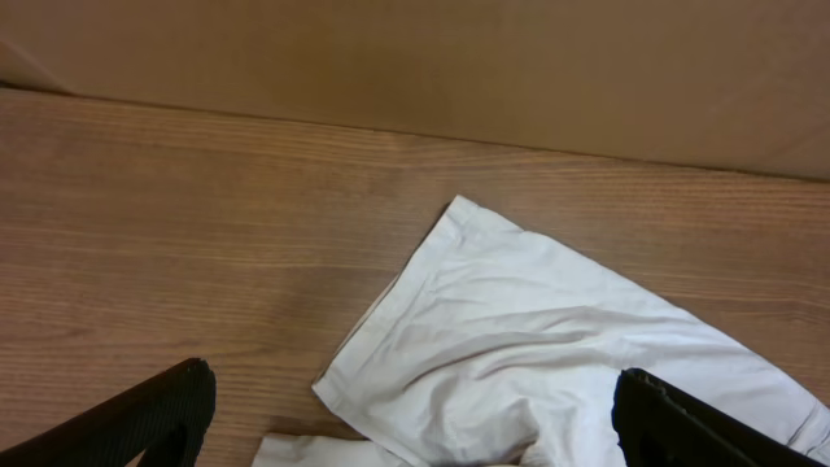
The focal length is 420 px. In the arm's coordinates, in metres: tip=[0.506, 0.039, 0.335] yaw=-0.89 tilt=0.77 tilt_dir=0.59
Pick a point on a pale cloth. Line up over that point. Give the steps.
Pale cloth: pixel (483, 357)
Going straight down, the gripper lands at: (382, 374)
Gap right in the picture: about 0.101 m
Gap up in the picture: about 0.018 m
Picture right, in the arm's axes = (cos(yaw), sin(yaw)) = (cos(-0.89), sin(-0.89)) = (0.629, -0.777)
Picture up, in the arm's axes = (-sin(yaw), cos(yaw)) = (0.777, 0.629)
Move = gap right * picture right + gap up * picture up = 0.101 * (0.629, -0.777) + 0.018 * (0.777, 0.629) = (0.078, -0.067) m
Goal = tip + move = (0.506, 0.039) + (0.078, -0.067) = (0.584, -0.028) m
Distance to move = sqrt(0.078^2 + (-0.067)^2) = 0.103 m
Lined up already (within 0.02 m)? 0.103 >= 0.02, so no
